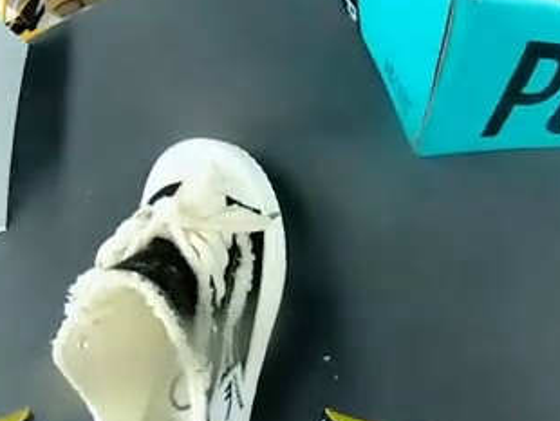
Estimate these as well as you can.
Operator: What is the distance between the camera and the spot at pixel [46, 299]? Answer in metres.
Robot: 0.285 metres
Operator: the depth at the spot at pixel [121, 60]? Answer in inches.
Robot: 14.2 inches
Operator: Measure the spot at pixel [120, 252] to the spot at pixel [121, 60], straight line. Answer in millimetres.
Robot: 264 millimetres
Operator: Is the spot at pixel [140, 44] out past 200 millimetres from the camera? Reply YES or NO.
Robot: YES
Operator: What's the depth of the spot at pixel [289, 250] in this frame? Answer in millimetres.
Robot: 269 millimetres
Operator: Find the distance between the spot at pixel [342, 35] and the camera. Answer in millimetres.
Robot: 326 millimetres
